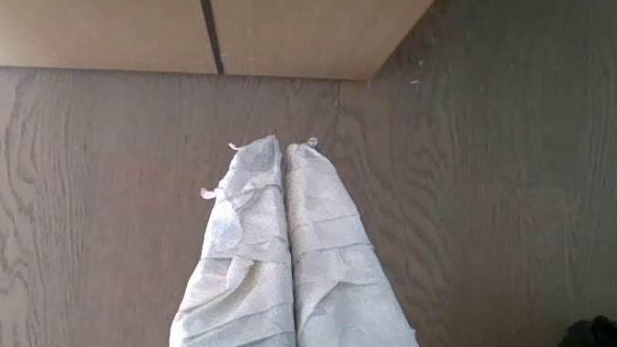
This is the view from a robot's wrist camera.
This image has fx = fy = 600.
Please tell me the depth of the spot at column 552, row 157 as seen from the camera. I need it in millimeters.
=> The camera is 716mm from the spot at column 552, row 157.
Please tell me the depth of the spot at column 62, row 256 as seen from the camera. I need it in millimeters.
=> The camera is 644mm from the spot at column 62, row 256.
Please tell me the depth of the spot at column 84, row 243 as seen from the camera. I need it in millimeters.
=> The camera is 648mm from the spot at column 84, row 243.
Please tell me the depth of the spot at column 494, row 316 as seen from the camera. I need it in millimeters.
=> The camera is 693mm from the spot at column 494, row 316.
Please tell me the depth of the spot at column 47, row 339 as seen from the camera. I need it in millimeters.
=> The camera is 635mm from the spot at column 47, row 339.
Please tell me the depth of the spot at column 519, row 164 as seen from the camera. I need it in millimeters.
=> The camera is 711mm from the spot at column 519, row 164.
